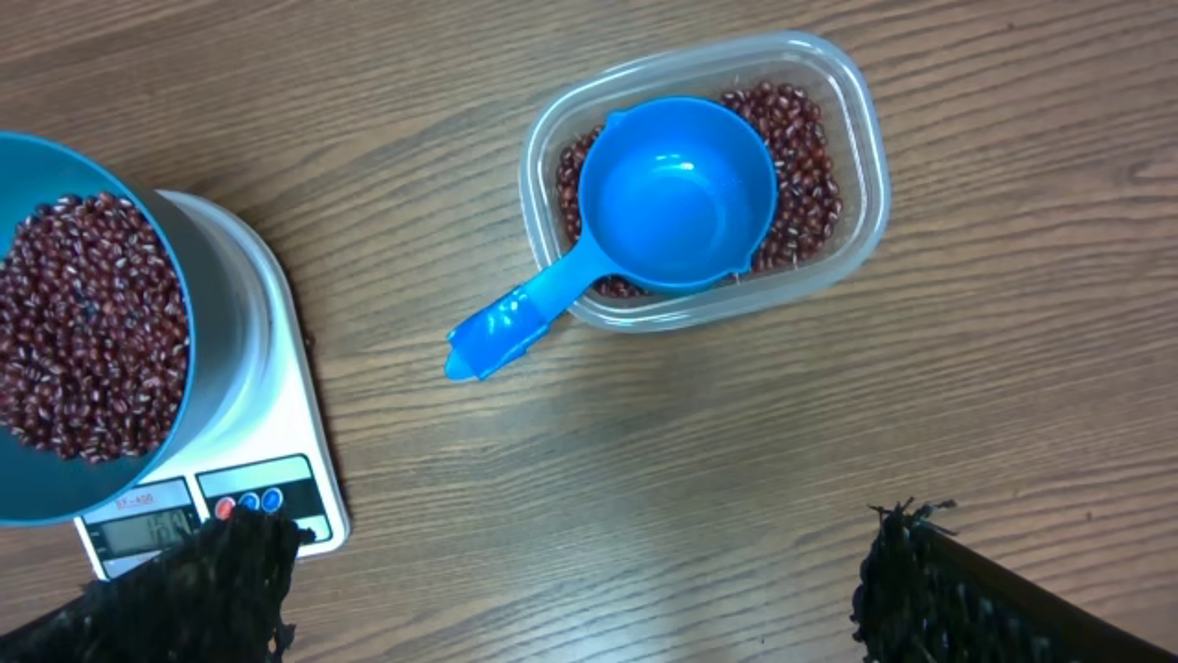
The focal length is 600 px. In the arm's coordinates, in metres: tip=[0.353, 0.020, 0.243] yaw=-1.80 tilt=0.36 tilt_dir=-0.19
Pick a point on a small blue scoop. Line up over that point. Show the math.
Small blue scoop: at (676, 172)
Where the gripper would land: (592, 358)
Error right in the picture ≈ 0.043 m
Error up in the picture ≈ 0.100 m
Picture right, in the arm's axes = (cos(yaw), sin(yaw)) = (cos(-1.80), sin(-1.80)) = (-0.227, -0.974)
Picture up, in the arm's axes = (-sin(yaw), cos(yaw)) = (0.974, -0.227)
Move = error right * picture right + error up * picture up = 0.043 * (-0.227, -0.974) + 0.100 * (0.974, -0.227) = (0.088, -0.065) m
Goal = tip + move = (0.353, 0.020) + (0.088, -0.065) = (0.441, -0.045) m
Distance to move = sqrt(0.088^2 + (-0.065)^2) = 0.109 m
Lined up before moving (within 0.02 m)? 0.109 >= 0.02, so no
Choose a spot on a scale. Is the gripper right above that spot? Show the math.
Scale: at (251, 463)
Where the gripper would land: (592, 358)
Error right in the picture ≈ -0.192 m
Error up in the picture ≈ -0.058 m
Picture right, in the arm's axes = (cos(yaw), sin(yaw)) = (cos(-1.80), sin(-1.80)) = (-0.227, -0.974)
Picture up, in the arm's axes = (-sin(yaw), cos(yaw)) = (0.974, -0.227)
Move = error right * picture right + error up * picture up = -0.192 * (-0.227, -0.974) + (-0.058) * (0.974, -0.227) = (-0.013, 0.200) m
Goal = tip + move = (0.353, 0.020) + (-0.013, 0.200) = (0.340, 0.220) m
Distance to move = sqrt((-0.013)^2 + 0.200^2) = 0.200 m
Lined up (within 0.02 m)? 0.200 >= 0.02, so no
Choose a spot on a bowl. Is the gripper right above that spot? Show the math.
Bowl: at (796, 58)
Where the gripper would land: (592, 358)
Error right in the picture ≈ 0.091 m
Error up in the picture ≈ 0.144 m
Picture right, in the arm's axes = (cos(yaw), sin(yaw)) = (cos(-1.80), sin(-1.80)) = (-0.227, -0.974)
Picture up, in the arm's axes = (-sin(yaw), cos(yaw)) = (0.974, -0.227)
Move = error right * picture right + error up * picture up = 0.091 * (-0.227, -0.974) + 0.144 * (0.974, -0.227) = (0.120, -0.121) m
Goal = tip + move = (0.353, 0.020) + (0.120, -0.121) = (0.473, -0.101) m
Distance to move = sqrt(0.120^2 + (-0.121)^2) = 0.170 m
Lined up (within 0.02 m)? 0.170 >= 0.02, so no
